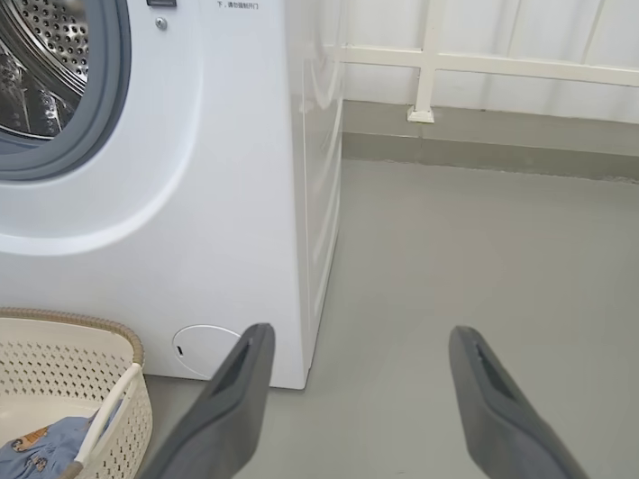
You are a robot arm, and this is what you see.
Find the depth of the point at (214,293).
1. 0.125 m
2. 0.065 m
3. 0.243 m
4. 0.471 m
4

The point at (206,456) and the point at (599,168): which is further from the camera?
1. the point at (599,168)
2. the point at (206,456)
1

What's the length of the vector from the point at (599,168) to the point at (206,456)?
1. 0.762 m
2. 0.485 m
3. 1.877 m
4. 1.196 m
4

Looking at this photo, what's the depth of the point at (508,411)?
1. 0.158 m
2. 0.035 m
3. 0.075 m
3

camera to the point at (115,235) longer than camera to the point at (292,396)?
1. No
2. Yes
1

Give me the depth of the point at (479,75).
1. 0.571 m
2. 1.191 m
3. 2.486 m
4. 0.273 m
2

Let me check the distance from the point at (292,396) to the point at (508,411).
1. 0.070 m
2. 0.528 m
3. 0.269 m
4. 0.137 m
2

